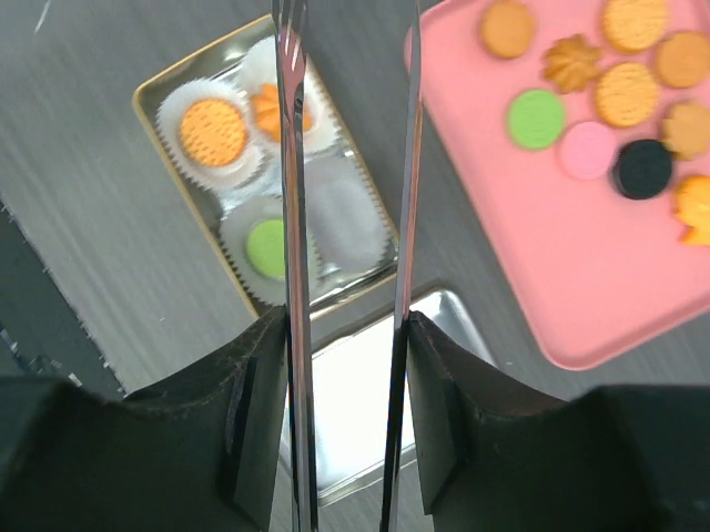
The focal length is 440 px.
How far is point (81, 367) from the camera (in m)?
0.352
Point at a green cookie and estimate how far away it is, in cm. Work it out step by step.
Pixel: (536, 113)
Edges: (535, 90), (535, 149)
Size in pixels = 149 - 90 = 59 px
True size: about 4.4 cm
Distance = focal length * true size / size in pixels = 440 * 4.4 / 59 = 32.8 cm
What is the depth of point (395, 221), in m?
0.344
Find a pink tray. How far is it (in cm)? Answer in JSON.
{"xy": [602, 276], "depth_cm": 35.2}
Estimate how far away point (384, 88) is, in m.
0.329
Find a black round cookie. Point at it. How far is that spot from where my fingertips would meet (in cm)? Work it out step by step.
Where the fingertips would meet: pixel (348, 318), depth: about 14.9 cm
Black round cookie: pixel (645, 161), depth: about 32.8 cm
Ahead = object depth - fingertip depth = 32.8 - 14.9 = 17.9 cm
Right of the fingertips: about 22.3 cm
Down from the fingertips: about -9.8 cm
Distance = sqrt(ahead^2 + right^2 + down^2) = sqrt(17.9^2 + 22.3^2 + (-9.8)^2) = 30.2 cm
